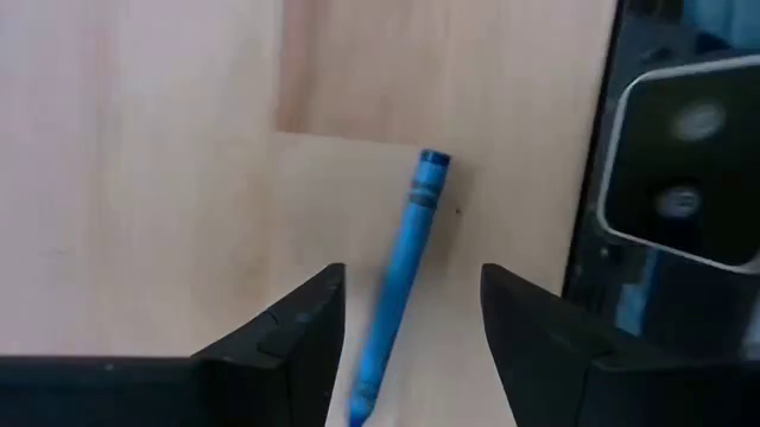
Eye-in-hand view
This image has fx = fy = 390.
How much farther forward along the gripper's axis is the blue crayon than the fingertips?
6 mm.
how much do we translate the arm in the plane at right angles to the fingers to target the blue crayon
3 mm to the right / 28 mm up.
